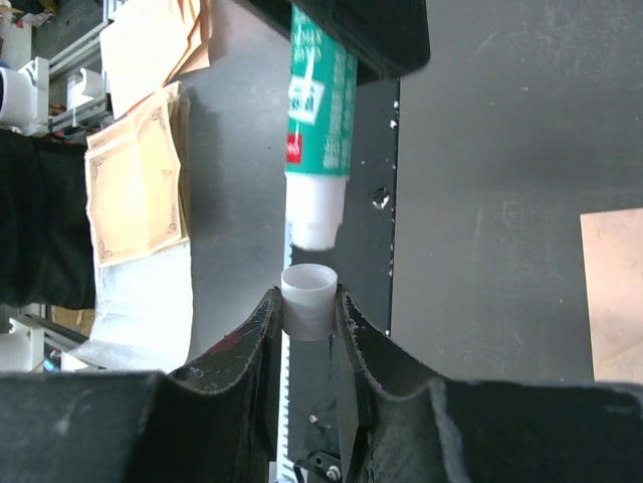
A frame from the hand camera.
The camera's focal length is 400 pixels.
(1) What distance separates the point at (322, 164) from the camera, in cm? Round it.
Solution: 11cm.
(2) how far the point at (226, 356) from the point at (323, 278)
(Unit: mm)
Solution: 55mm.
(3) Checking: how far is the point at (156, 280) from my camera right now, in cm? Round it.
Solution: 57cm.
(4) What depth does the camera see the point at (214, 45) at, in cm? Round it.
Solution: 50cm.
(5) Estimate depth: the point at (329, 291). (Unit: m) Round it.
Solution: 0.13m.
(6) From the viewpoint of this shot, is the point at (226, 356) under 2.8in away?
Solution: Nope.
